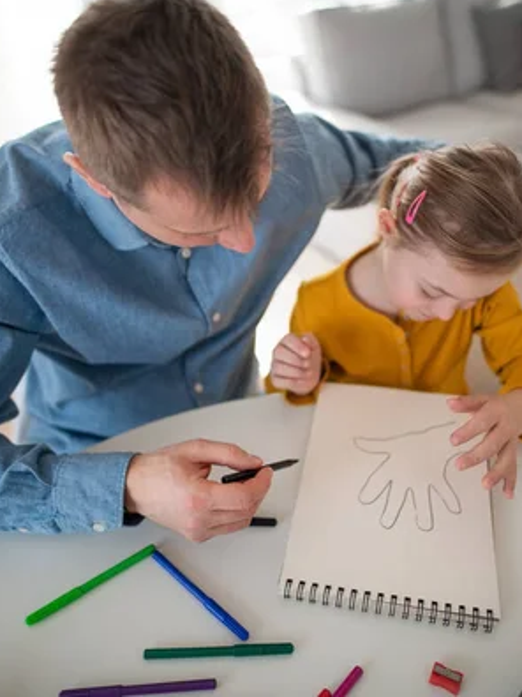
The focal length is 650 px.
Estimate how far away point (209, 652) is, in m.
0.598
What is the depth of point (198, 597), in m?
0.634
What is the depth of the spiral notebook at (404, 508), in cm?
70.2
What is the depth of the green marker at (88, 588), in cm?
64.9
